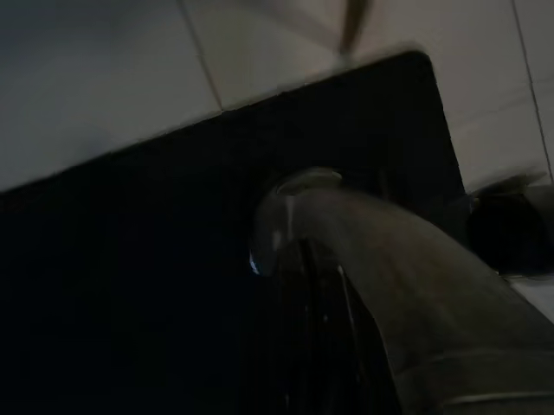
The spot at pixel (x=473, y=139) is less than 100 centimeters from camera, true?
yes
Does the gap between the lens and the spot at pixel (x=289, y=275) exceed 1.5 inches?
yes
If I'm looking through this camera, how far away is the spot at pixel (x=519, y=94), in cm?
62.4 centimeters
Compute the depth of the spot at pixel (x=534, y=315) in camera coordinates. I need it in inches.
4.0 inches
